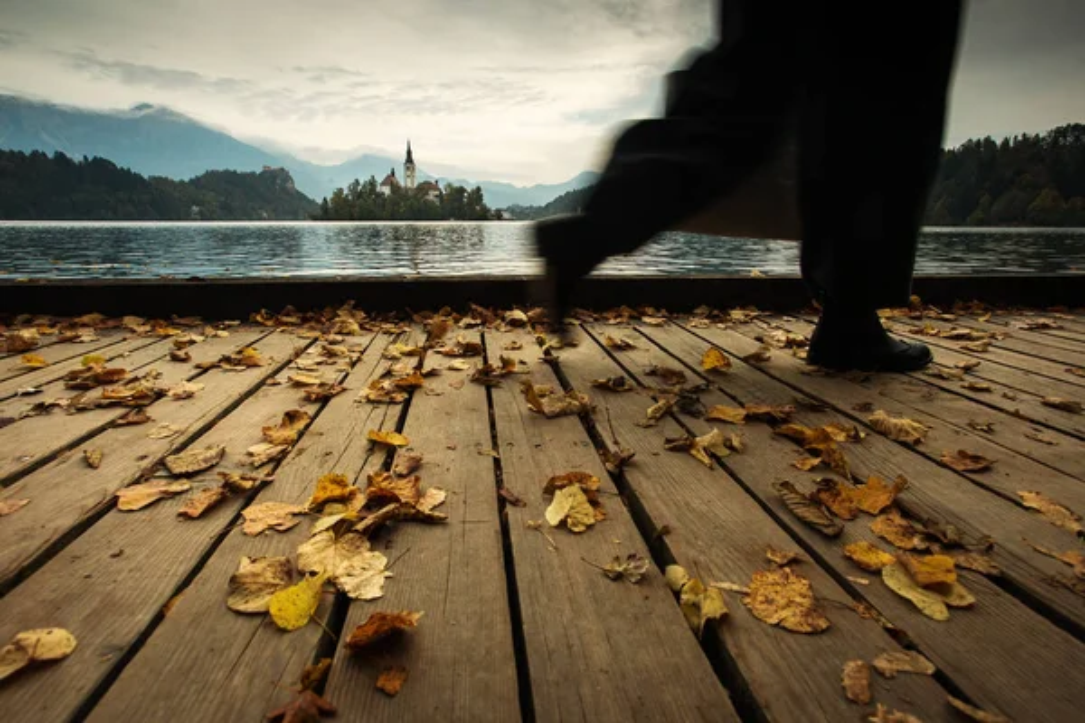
(1) Edge to edge, how wide is the black shoe at (x=863, y=346) in millimetres? A rough figure will do.
Solution: 119
(2) What size is the black shoe at (x=863, y=346) along its longest edge in millimetres? A rough figure will do.
Solution: 270
(3) Of the two, the black shoe at (x=863, y=346) and the fallen leaf at (x=346, y=563), which is closest to the camera?
Solution: fallen leaf
